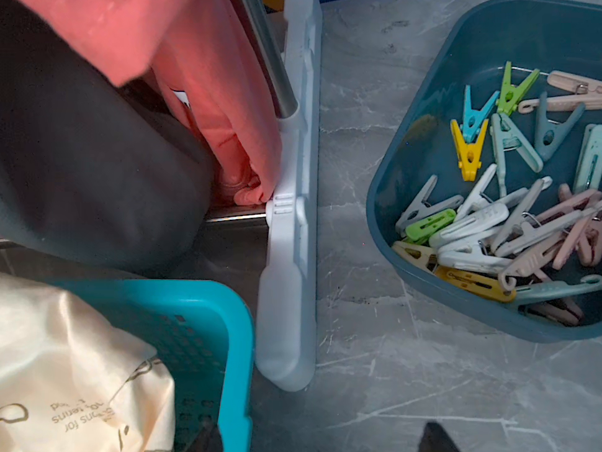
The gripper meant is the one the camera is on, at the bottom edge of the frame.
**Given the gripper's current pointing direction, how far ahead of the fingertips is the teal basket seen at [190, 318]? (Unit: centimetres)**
12.6cm

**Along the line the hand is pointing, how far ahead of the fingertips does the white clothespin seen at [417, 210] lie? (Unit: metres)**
0.230m

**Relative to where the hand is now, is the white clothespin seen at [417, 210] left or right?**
right

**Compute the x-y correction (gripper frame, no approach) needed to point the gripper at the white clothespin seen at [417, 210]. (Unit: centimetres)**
7.3cm to the right / 5.9cm down

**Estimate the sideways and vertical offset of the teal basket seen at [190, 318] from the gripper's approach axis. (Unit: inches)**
3.0in to the left / 2.9in down

